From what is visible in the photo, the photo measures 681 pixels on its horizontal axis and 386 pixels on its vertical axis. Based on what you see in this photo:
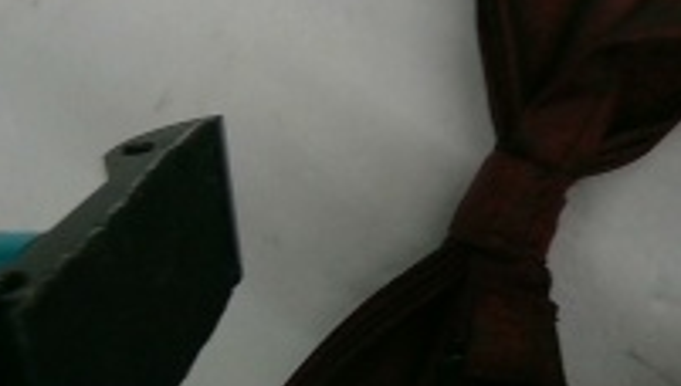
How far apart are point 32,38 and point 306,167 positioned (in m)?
0.061

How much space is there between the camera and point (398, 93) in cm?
13.8

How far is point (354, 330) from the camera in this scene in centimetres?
12.3

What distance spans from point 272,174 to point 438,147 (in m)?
0.031

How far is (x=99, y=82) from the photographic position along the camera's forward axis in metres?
0.151

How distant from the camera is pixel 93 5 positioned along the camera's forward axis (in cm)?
15.3

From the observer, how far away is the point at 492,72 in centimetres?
12.8

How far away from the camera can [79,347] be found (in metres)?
0.070

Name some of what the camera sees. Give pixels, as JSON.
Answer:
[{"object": "dark red bow tie", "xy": [564, 103]}]

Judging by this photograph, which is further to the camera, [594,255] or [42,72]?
[42,72]

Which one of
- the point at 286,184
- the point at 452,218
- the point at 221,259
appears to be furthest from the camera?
the point at 286,184

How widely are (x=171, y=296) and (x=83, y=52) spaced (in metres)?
0.084

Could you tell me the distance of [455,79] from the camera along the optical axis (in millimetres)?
135

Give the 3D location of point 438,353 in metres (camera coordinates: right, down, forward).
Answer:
(0.015, 0.024, 0.114)

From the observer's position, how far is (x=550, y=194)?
4.48 inches

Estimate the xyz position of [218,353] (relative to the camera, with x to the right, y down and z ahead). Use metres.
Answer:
(-0.021, 0.028, 0.141)

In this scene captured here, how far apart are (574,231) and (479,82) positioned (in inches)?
1.28

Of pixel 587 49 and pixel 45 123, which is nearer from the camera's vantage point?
pixel 587 49
